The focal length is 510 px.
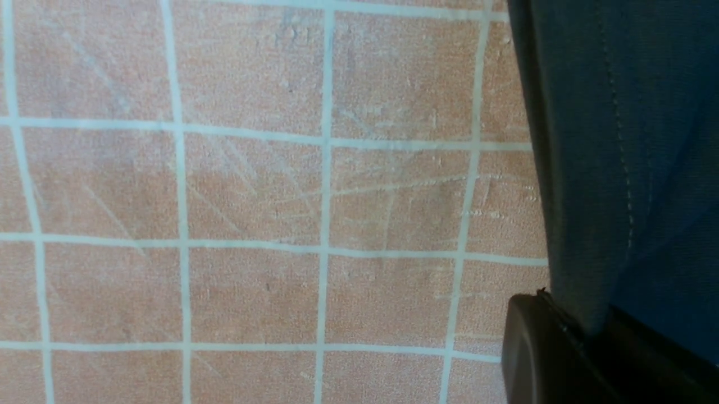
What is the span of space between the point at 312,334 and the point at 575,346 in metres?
0.108

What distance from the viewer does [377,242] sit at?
6.97 inches

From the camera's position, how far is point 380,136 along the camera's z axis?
16.7 centimetres

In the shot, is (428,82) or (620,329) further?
(428,82)

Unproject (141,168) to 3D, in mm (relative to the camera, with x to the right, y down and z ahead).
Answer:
(-71, -13, 165)

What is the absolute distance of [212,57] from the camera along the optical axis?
15.7 centimetres

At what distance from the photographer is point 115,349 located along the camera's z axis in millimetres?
182

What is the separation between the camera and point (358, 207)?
0.173 meters

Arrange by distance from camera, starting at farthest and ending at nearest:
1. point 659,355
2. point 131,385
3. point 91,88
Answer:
point 131,385
point 91,88
point 659,355

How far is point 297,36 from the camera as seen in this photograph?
0.514 feet

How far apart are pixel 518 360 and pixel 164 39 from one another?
0.133 m

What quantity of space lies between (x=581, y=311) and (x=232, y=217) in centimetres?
11.2

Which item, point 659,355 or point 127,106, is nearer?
point 659,355

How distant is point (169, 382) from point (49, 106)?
0.338 feet

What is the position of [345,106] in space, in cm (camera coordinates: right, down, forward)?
(-0.5, -3.3, 16.4)

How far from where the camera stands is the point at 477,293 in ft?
0.607

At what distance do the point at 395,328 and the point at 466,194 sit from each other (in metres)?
0.056

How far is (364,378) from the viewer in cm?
19.2

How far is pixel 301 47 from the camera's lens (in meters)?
0.158

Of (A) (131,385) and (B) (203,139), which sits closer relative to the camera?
(B) (203,139)

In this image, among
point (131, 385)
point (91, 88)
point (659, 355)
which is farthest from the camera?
point (131, 385)

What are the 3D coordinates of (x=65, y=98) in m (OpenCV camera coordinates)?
(-0.091, -0.034, 0.158)

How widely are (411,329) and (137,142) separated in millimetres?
114
